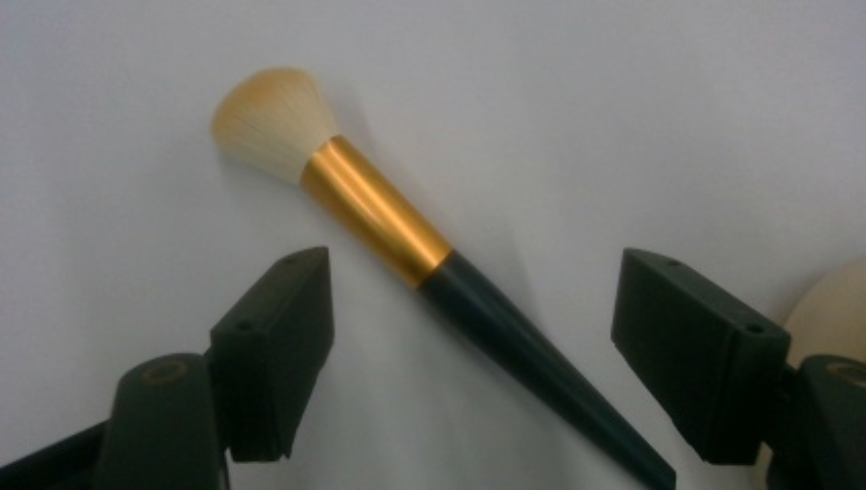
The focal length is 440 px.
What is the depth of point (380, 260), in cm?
13.9
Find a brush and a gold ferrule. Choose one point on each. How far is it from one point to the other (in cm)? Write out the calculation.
Brush: pixel (274, 131), depth: about 11.9 cm
Gold ferrule: pixel (344, 182), depth: about 12.2 cm
Offset across the image: about 2.3 cm
Depth offset = 12.2 - 11.9 = 0.3 cm
Distance = sqrt(offset across the image^2 + depth offset^2) = sqrt(2.3^2 + 0.3^2) = 2.3 cm
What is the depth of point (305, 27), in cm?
14.7
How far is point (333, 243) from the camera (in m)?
0.14
